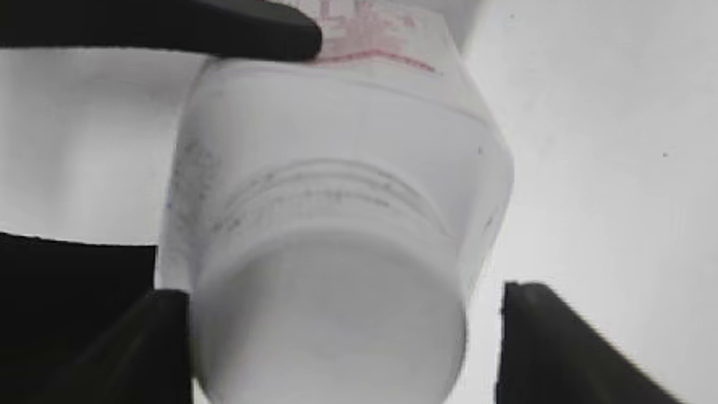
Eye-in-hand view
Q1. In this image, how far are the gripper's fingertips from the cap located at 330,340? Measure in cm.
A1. 1.5 centimeters

